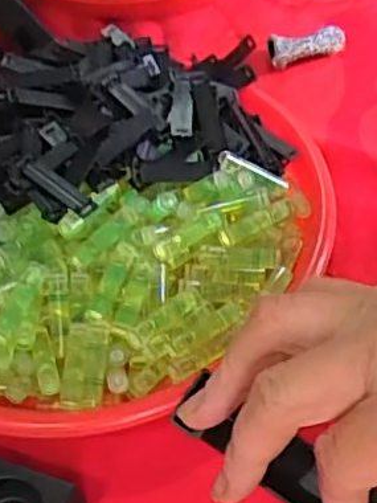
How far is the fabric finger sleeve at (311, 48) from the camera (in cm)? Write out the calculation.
Edges: (267, 53), (346, 40)
Real size ≈ 5.2 cm
Size in the image = √((346 - 267)² + (53 - 40)²) = 80 px
Focal length ≈ 740 px
Depth = focal length · real size / size in the image = 740 · 5.2 / 80 = 48.1 cm
